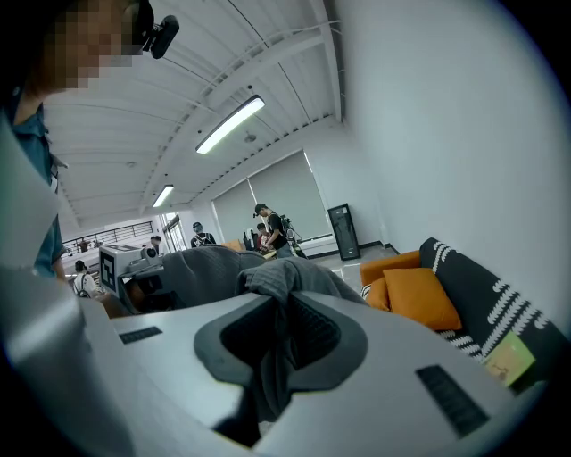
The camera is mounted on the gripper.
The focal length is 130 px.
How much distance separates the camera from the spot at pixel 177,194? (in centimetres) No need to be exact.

328 centimetres

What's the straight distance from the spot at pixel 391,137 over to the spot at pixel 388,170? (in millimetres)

500 millimetres

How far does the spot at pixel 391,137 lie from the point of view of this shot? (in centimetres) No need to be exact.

100 centimetres

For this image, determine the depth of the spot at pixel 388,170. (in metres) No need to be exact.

1.40 metres

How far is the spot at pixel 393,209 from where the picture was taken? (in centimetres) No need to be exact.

163 centimetres

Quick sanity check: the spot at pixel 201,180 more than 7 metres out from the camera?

no

